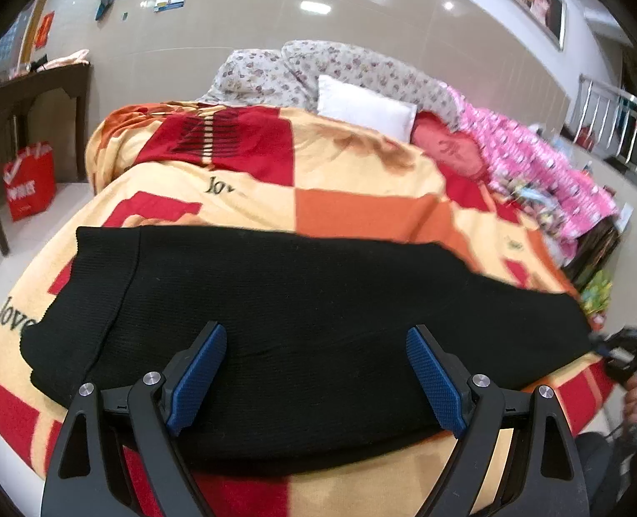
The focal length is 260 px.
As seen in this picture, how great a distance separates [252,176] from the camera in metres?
0.29

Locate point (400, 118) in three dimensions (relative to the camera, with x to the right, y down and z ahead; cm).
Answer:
(31.6, -54.2, 84.8)

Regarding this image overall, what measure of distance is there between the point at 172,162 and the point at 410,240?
0.998ft

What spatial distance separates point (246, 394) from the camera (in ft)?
0.30

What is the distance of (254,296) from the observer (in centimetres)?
12.7

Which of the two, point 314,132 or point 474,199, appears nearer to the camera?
point 314,132

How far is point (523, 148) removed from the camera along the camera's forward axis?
3.016ft

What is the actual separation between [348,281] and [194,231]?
10.0 centimetres

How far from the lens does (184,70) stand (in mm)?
908

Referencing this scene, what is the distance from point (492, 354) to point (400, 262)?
0.10 metres

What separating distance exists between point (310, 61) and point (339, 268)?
1005 mm

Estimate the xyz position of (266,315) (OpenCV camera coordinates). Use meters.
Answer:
(-0.026, 0.028, 0.123)

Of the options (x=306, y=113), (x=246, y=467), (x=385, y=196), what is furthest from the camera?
(x=306, y=113)

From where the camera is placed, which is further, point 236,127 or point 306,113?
point 306,113

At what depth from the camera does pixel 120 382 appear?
0.241 feet

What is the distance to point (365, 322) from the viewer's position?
0.448 ft

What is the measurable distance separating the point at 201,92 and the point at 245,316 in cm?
136.3

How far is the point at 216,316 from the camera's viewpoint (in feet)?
0.38

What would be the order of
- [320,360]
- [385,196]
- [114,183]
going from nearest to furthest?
[320,360], [114,183], [385,196]

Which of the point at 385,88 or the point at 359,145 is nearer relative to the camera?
the point at 359,145

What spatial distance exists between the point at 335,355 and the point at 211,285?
71mm

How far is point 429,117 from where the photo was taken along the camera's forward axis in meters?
0.93

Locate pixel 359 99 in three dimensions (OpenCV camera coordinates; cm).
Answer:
(15.2, -58.6, 80.6)
